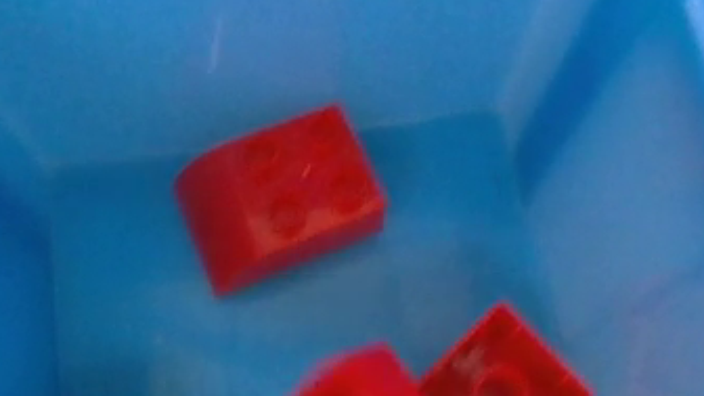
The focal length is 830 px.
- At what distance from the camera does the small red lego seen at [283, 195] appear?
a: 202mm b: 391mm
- a
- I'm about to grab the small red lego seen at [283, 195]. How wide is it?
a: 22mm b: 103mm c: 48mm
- c
